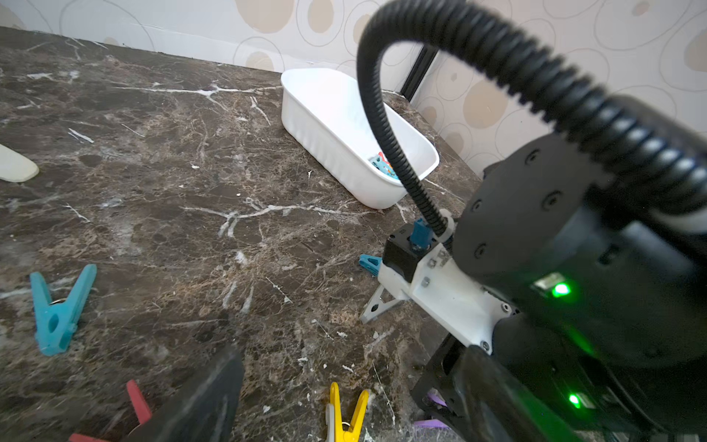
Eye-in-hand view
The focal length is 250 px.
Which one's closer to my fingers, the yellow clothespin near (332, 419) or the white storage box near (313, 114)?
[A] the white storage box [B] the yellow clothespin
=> B
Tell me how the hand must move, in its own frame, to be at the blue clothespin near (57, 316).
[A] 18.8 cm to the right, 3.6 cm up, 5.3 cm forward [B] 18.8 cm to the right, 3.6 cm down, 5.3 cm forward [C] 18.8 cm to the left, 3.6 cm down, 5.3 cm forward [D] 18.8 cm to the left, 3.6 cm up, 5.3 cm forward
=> C
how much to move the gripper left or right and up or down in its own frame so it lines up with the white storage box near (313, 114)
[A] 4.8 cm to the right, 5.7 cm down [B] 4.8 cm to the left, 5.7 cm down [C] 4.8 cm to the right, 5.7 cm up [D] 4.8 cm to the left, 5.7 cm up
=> D
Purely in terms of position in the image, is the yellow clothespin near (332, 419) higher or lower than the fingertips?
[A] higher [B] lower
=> B
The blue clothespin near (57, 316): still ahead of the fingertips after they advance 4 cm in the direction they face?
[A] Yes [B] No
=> A
